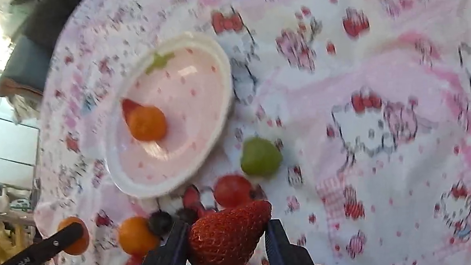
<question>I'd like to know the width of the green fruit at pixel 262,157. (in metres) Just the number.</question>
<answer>0.03</answer>
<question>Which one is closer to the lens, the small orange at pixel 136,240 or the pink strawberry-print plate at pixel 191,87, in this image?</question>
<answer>small orange</answer>
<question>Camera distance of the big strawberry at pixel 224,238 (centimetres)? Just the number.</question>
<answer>11</answer>
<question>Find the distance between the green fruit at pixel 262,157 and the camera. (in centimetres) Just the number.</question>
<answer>18</answer>
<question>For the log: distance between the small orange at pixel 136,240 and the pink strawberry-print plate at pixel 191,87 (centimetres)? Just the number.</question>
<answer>18</answer>
